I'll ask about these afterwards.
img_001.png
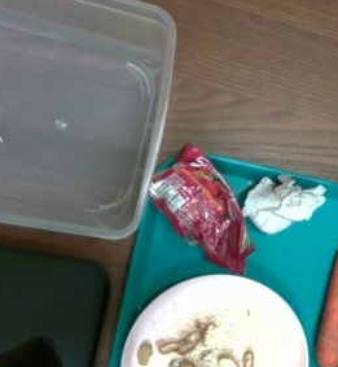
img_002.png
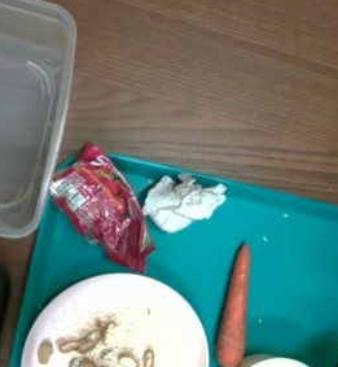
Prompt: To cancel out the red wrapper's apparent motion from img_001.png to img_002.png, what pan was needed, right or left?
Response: left

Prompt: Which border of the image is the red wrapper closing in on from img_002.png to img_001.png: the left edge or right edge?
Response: right edge

